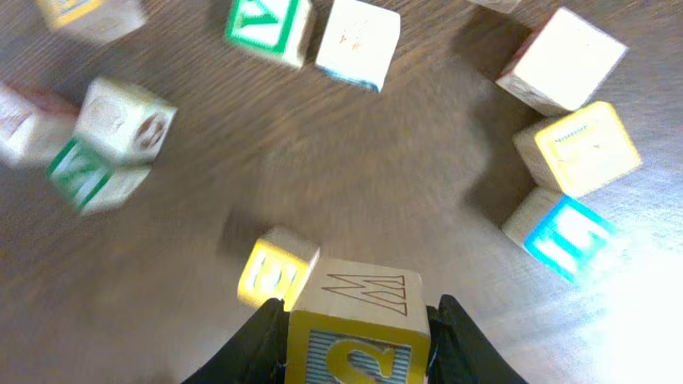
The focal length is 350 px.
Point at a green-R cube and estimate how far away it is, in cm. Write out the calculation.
Location: (269, 22)
Edge pixels: (229, 16), (310, 35)
Size in pixels = √((310 - 229)² + (35 - 16)²) = 83 px
Physical size ≈ 4.0 cm
Distance = focal length · physical size / size in pixels = 350 · 4.0 / 83 = 16.9 cm
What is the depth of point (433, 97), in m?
0.184
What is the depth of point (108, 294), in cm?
23.3
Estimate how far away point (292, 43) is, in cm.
16.5
